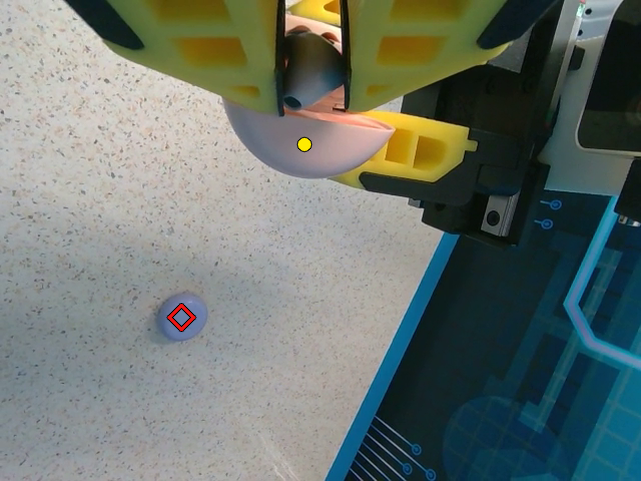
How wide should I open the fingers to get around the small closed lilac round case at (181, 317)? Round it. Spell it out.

Five centimetres

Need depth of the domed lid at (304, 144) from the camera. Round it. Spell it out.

Eleven centimetres

